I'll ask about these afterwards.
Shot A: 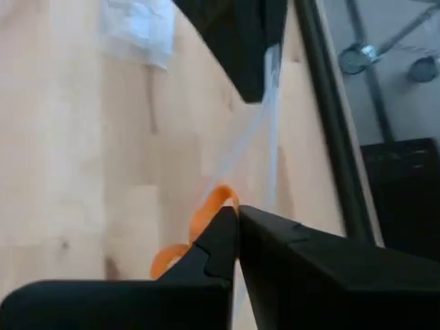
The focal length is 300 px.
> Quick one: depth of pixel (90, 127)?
approximately 24.9 centimetres
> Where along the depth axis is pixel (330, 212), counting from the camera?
approximately 30.0 centimetres
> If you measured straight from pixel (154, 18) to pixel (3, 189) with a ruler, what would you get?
approximately 20.5 centimetres
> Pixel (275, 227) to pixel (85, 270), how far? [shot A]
approximately 19.2 centimetres
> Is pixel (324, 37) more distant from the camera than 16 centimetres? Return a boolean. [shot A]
true
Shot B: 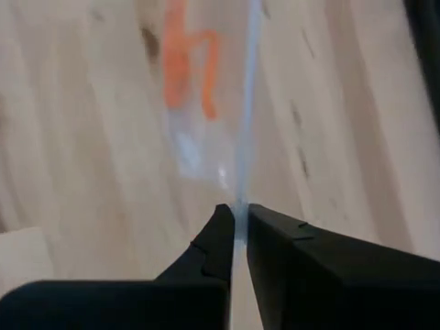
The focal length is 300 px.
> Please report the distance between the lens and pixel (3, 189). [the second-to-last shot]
approximately 21.5 centimetres
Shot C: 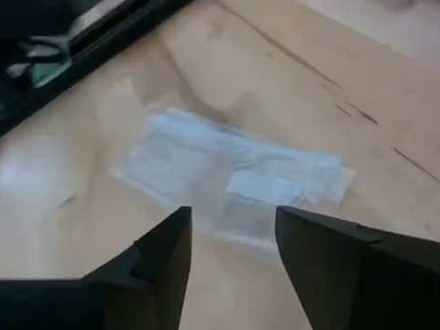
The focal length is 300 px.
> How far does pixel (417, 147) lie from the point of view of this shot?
approximately 16.6 centimetres
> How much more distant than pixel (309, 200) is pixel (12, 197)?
approximately 10.3 centimetres
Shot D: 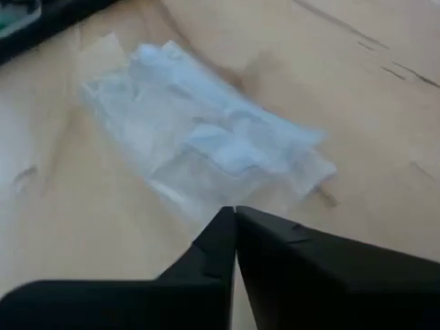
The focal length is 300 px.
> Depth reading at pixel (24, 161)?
approximately 19.8 centimetres
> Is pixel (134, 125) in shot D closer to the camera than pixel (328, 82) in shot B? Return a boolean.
true
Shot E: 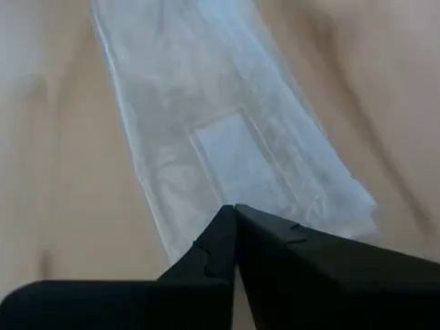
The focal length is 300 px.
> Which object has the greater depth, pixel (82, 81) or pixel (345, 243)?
pixel (82, 81)
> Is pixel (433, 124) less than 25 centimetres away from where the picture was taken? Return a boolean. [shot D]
true
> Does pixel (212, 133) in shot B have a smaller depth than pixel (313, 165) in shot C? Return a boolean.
false
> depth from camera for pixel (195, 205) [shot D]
approximately 14.4 centimetres
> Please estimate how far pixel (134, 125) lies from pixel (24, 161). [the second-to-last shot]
approximately 8.5 centimetres
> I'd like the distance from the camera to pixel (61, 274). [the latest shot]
approximately 10.2 centimetres
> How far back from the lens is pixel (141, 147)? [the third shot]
approximately 24.5 centimetres
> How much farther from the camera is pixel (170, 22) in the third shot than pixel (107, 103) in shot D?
13.4 centimetres
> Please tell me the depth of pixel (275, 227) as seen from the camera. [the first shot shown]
approximately 7.8 centimetres
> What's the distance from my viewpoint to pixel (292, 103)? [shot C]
approximately 21.4 centimetres
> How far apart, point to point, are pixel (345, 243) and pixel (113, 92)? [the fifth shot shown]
approximately 11.0 centimetres
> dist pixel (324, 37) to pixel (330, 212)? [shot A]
approximately 19.8 centimetres
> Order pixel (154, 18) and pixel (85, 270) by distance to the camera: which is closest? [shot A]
pixel (85, 270)
